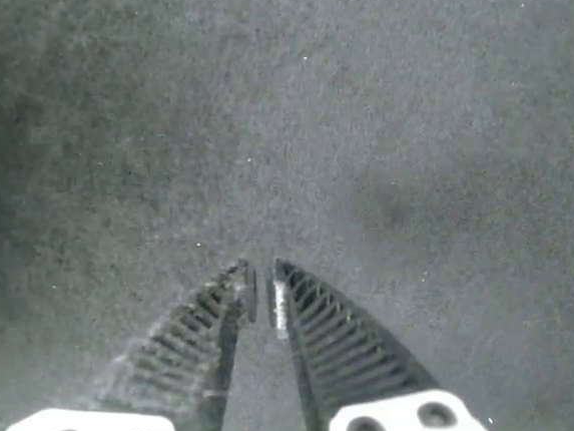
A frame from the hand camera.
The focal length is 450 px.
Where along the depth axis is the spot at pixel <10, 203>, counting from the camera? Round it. approx. 17cm
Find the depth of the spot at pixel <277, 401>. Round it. approx. 19cm
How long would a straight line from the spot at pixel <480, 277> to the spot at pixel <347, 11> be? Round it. approx. 12cm
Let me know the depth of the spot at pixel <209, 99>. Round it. approx. 17cm
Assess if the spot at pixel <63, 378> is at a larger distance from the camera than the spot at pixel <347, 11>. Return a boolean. true
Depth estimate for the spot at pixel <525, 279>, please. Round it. approx. 19cm
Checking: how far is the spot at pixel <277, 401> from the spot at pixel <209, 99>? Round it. approx. 13cm
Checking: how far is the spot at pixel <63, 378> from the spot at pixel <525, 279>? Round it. approx. 19cm
